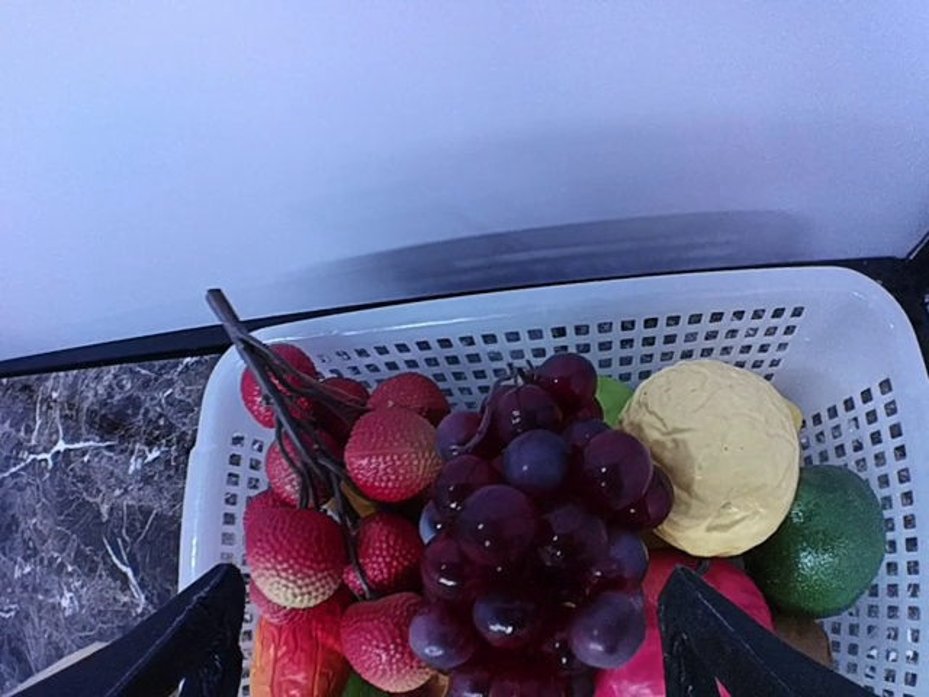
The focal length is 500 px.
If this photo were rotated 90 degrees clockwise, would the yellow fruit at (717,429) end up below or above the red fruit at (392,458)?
below
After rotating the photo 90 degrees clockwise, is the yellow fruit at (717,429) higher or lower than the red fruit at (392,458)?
lower
